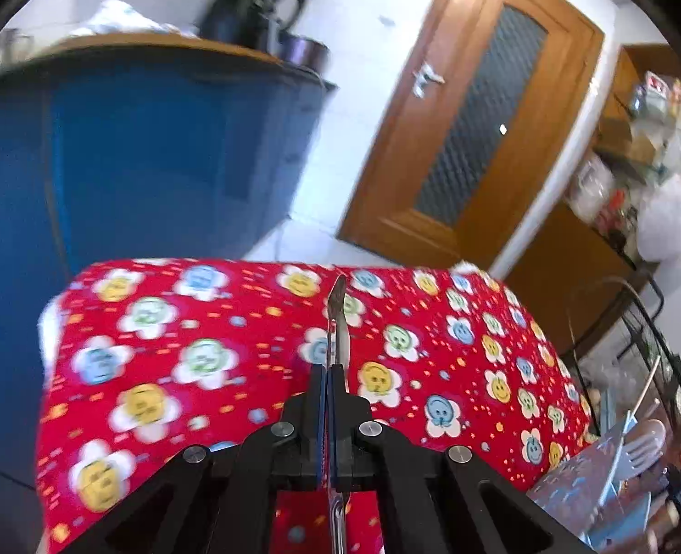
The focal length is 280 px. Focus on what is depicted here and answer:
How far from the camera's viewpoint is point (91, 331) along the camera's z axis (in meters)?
0.14

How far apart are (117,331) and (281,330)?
0.12m

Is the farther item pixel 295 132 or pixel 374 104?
pixel 374 104

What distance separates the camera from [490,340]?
11.49 inches

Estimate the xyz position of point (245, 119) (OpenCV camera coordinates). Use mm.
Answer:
(-250, -431, 653)

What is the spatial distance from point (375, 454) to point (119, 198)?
1.720 feet

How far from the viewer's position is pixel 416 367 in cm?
22.5

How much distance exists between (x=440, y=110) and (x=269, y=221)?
0.96m

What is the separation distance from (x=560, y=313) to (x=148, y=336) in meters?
1.24

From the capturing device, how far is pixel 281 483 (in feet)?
0.20

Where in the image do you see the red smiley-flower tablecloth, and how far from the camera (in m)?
(175,352), 0.161 m

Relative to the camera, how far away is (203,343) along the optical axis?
0.573 ft

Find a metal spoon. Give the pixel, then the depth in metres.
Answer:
[338,320], 0.144 metres

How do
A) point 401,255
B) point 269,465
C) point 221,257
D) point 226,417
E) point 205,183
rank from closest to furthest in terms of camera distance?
point 269,465
point 226,417
point 205,183
point 221,257
point 401,255

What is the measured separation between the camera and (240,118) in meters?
0.63

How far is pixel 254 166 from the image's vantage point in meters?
0.86

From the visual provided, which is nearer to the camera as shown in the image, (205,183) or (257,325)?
(257,325)

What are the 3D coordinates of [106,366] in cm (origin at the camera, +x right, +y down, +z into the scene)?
(-14.7, 5.3, 12.7)

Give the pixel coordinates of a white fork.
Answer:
[641,449]

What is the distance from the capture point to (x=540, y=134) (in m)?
1.00
